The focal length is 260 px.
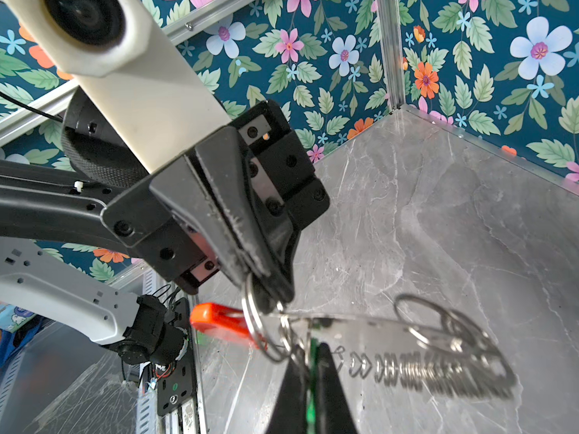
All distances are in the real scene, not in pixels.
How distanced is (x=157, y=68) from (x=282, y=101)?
59.1 centimetres

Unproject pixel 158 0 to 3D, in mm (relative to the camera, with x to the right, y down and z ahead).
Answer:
(-237, -371, 482)

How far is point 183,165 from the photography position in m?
0.118

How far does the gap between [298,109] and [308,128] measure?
0.207ft

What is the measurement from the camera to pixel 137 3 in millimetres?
102

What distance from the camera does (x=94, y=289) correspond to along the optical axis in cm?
39.7

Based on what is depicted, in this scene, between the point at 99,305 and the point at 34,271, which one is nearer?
the point at 34,271

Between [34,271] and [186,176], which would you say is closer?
[186,176]

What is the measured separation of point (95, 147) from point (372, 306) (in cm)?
41.3

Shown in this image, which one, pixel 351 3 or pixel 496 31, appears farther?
pixel 351 3

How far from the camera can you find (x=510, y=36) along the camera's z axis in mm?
405

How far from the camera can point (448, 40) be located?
1.691 ft

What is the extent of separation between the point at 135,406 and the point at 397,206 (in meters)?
0.611

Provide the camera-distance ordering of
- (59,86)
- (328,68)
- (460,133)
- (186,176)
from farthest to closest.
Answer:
(328,68)
(460,133)
(59,86)
(186,176)

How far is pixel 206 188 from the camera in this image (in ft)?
0.336

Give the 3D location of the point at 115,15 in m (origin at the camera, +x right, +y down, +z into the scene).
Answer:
(-0.066, -0.072, 0.102)

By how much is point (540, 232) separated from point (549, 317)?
13.3 centimetres

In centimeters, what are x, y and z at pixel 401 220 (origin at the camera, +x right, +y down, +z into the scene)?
(22.8, 0.6, 50.7)

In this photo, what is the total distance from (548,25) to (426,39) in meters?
0.253

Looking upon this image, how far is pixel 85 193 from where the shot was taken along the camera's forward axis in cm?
22.1

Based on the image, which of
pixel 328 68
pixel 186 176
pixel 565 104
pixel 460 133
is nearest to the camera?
pixel 186 176

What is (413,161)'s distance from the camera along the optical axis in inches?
22.95

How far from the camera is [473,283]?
0.389 metres
